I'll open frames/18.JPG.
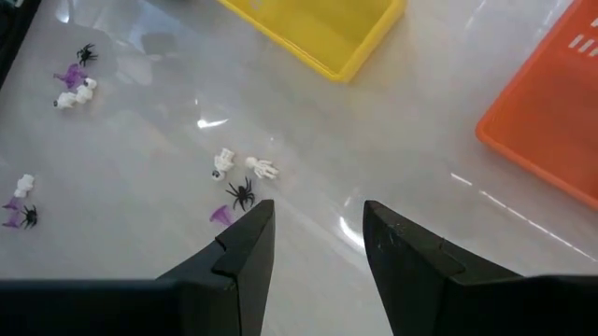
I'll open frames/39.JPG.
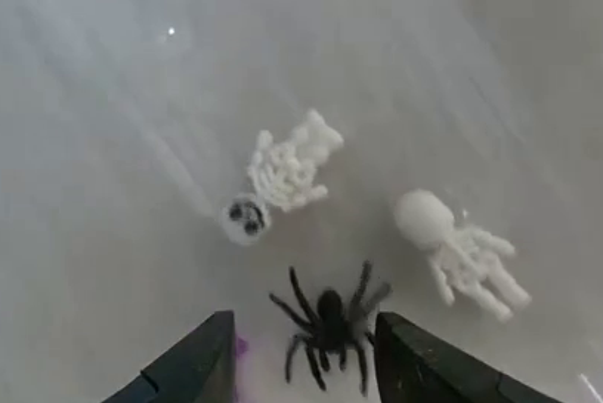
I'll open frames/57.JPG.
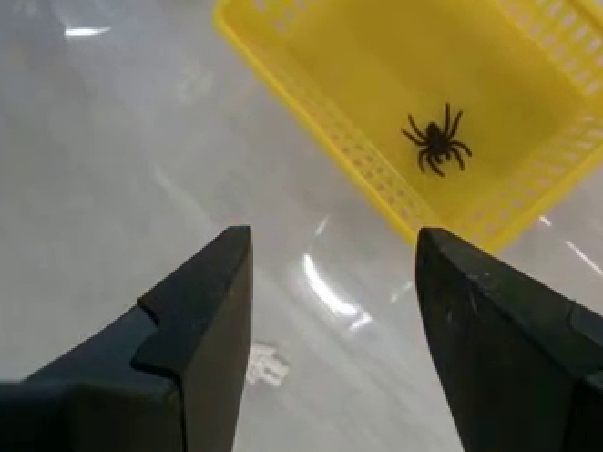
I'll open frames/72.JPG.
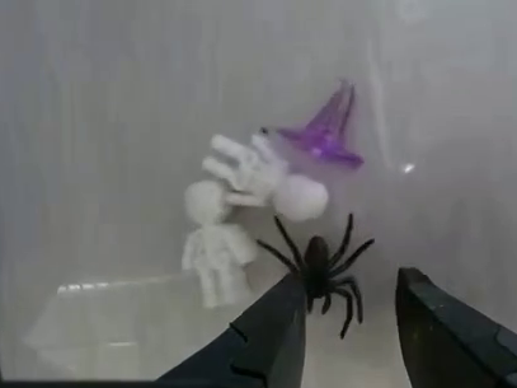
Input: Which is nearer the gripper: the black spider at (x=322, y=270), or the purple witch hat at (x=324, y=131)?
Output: black spider
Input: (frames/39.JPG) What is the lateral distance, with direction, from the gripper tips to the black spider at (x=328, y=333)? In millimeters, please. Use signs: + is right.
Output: 4
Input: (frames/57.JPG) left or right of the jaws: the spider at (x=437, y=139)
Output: right
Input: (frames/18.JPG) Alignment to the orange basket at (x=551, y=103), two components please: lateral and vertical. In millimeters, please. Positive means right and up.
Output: [181, 21]
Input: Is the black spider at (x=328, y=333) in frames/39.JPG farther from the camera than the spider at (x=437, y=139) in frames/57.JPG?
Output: No.
